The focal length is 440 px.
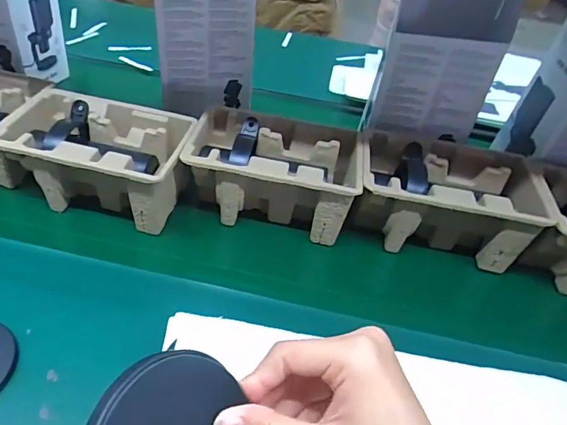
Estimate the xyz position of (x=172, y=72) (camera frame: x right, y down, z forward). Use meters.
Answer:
(-0.177, -0.223, 0.687)

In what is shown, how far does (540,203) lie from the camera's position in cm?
57.8

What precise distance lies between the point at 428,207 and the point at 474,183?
0.399ft

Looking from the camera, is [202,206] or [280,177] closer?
[280,177]

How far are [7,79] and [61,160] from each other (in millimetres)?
250

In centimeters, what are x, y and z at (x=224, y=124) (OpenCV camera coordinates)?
(-8.6, -12.7, 62.9)

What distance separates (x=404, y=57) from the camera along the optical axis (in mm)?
609

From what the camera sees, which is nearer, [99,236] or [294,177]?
[294,177]

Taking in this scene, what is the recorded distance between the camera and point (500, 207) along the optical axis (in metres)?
0.548

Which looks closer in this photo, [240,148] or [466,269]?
[240,148]

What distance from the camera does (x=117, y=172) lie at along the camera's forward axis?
49.6 cm

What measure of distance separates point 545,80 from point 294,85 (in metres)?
0.461

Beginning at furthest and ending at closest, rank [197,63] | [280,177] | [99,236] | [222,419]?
[197,63]
[99,236]
[280,177]
[222,419]

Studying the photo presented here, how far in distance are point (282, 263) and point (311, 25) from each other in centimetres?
138.9

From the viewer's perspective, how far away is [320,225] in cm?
58.0

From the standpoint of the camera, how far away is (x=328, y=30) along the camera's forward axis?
179.5cm

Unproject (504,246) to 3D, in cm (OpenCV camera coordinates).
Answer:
(28.0, 4.4, 58.4)

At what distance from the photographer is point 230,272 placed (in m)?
0.622

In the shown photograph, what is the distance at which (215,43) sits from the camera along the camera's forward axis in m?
0.675

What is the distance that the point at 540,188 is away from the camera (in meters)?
0.593

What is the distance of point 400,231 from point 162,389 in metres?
0.435

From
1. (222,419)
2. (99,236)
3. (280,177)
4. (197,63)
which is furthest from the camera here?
(197,63)

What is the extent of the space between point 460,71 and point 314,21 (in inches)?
48.98
